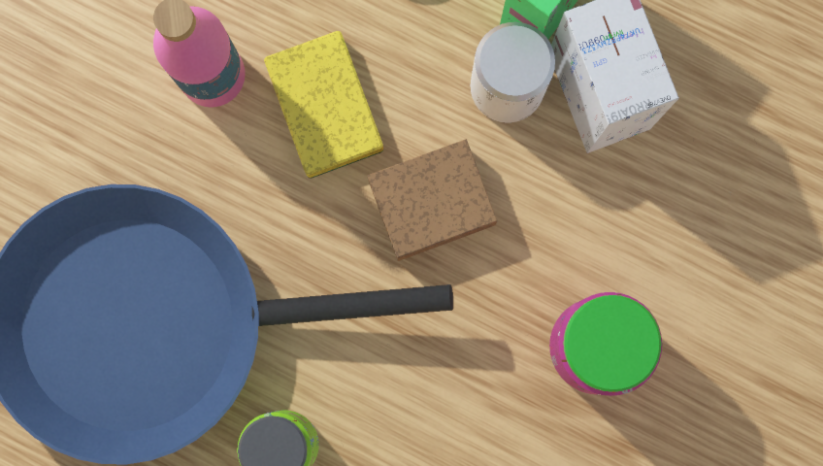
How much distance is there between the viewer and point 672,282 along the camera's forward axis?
1.451m

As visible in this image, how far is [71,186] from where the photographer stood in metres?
1.460

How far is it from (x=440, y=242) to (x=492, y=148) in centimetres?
10.8

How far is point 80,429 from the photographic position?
4.682 feet

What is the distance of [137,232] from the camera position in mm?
1452

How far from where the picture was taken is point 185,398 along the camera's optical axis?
4.722ft

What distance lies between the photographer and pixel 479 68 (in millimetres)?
1345

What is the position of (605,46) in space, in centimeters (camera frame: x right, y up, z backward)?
(15.3, 14.8, -130.1)

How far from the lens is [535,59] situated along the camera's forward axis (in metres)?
1.345

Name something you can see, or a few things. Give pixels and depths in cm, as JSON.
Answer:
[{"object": "box", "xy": [611, 71], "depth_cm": 129.9}, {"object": "pan", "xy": [141, 322], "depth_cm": 144.5}]

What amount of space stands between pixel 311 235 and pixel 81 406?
0.251m

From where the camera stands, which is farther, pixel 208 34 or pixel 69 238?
pixel 69 238

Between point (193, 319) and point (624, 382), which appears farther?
point (193, 319)

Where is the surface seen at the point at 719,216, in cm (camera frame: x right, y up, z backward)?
(27.3, 1.5, -145.6)

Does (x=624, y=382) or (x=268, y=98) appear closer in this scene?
(x=624, y=382)

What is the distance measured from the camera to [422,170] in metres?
1.418

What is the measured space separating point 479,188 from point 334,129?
138mm

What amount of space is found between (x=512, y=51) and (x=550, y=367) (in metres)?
0.287
